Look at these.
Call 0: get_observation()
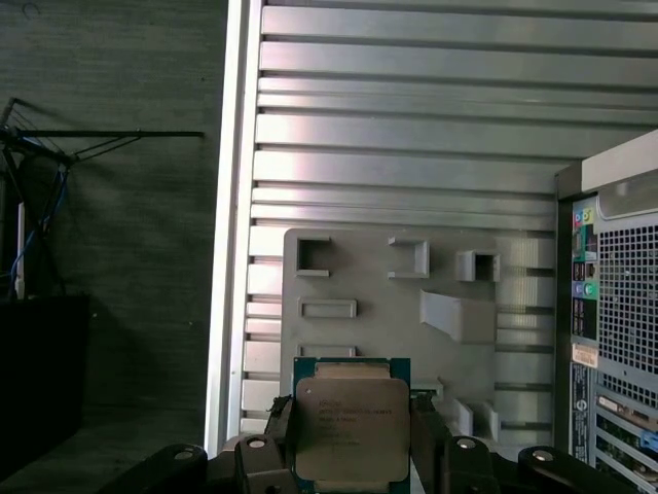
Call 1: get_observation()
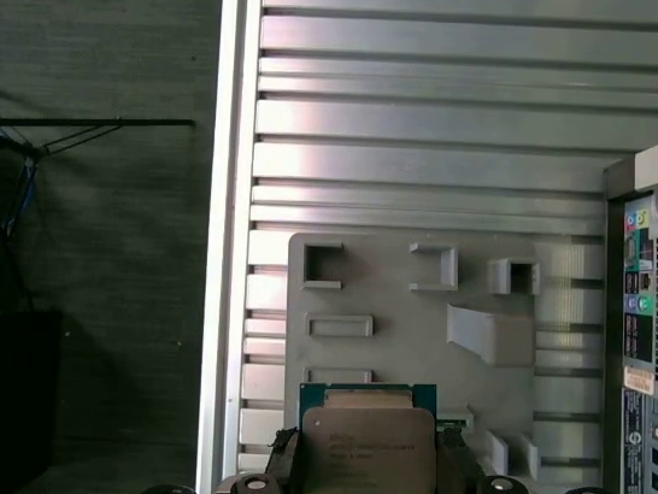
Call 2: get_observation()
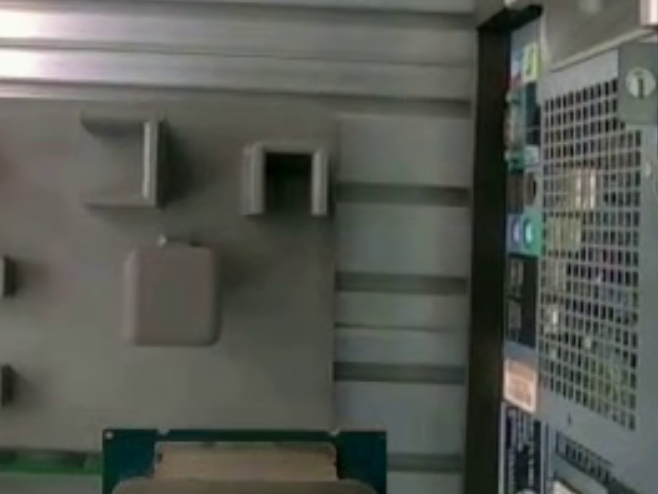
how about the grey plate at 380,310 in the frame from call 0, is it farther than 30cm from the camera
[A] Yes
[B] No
A
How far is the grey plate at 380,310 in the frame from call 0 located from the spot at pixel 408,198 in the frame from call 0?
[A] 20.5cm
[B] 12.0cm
B
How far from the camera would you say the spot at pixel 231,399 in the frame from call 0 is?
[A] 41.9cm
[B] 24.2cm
A
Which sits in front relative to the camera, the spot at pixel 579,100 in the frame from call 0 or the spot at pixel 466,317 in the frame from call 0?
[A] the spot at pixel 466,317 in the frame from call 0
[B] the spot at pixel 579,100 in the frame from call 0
A
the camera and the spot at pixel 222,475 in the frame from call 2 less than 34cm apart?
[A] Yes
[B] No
A
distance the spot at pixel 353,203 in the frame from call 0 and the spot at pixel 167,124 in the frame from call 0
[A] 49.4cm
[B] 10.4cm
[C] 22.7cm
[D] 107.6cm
D
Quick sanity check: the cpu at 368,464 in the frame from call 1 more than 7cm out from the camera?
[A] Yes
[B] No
A
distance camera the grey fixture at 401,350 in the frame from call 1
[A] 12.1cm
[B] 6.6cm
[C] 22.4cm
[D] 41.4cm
D
